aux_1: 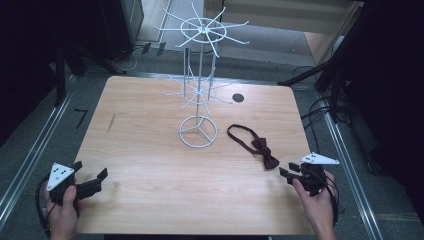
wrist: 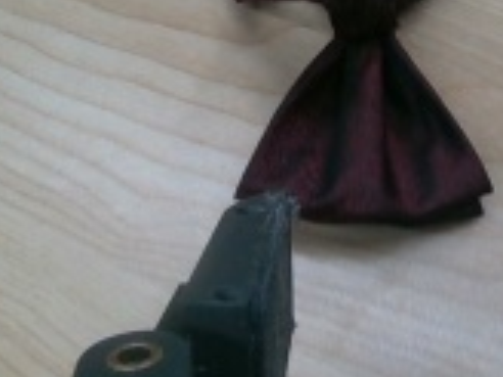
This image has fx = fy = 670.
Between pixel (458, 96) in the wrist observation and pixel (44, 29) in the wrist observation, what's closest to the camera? Pixel (458, 96) in the wrist observation
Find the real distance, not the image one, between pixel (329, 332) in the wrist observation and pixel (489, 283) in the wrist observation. About 1.5 inches
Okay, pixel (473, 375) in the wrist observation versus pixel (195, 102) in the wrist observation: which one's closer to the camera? Pixel (473, 375) in the wrist observation
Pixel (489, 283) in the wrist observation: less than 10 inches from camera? Yep
